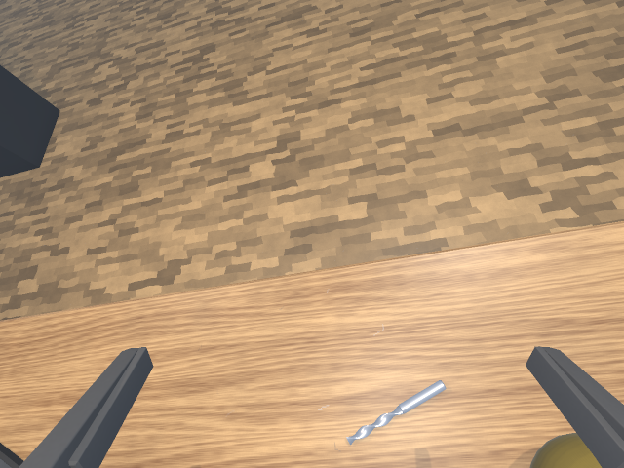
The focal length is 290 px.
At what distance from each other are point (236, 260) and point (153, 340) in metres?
0.880

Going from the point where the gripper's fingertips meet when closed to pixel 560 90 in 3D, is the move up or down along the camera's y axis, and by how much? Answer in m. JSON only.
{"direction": "up", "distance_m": 0.557}

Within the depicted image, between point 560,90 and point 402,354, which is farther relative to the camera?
point 560,90

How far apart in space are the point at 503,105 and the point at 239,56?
4.291 feet

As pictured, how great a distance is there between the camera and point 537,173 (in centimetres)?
94.9

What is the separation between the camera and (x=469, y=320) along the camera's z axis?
0.568 feet

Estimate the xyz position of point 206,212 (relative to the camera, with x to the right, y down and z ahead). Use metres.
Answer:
(-0.441, -0.091, 1.202)

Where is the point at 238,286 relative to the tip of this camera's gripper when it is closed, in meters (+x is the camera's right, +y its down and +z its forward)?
(-0.064, 0.004, 0.134)

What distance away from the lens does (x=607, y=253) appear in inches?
6.69

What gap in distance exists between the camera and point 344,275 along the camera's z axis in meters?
0.201

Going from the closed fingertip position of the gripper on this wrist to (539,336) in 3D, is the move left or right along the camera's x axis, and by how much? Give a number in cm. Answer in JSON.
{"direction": "right", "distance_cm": 11.9}

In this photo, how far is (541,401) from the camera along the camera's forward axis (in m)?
0.151

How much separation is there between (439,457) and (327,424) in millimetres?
61

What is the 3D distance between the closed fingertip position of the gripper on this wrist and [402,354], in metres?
0.109

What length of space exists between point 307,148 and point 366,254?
1.735 feet

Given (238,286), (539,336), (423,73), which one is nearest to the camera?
(539,336)

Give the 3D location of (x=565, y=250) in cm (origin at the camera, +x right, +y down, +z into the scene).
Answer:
(15.5, 1.0, 17.6)

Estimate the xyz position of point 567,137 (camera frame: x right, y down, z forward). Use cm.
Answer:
(86.3, -32.4, 97.1)

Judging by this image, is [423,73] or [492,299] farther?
[423,73]

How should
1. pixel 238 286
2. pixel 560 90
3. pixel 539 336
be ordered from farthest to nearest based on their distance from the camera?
pixel 560 90
pixel 238 286
pixel 539 336

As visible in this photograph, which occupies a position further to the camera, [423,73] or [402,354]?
[423,73]

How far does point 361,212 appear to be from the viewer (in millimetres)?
1040

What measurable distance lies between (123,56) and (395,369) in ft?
7.955

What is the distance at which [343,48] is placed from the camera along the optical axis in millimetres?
1399

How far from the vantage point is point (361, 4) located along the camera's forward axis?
149.9 cm

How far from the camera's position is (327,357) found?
0.183 metres

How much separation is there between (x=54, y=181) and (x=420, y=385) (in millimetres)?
1984
